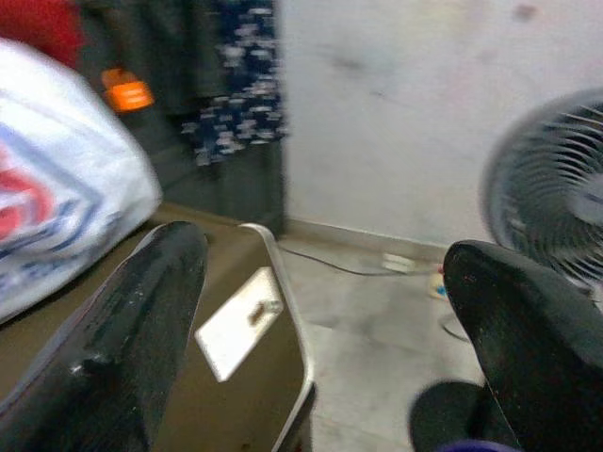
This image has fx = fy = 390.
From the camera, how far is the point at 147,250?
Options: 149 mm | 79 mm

79 mm

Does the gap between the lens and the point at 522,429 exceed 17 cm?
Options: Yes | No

No

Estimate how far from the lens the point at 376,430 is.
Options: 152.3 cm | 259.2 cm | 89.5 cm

89.5 cm

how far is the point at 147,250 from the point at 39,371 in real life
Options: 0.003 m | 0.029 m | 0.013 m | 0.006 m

0.029 m

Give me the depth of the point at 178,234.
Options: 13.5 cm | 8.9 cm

8.9 cm

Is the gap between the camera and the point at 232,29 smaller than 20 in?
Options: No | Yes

No

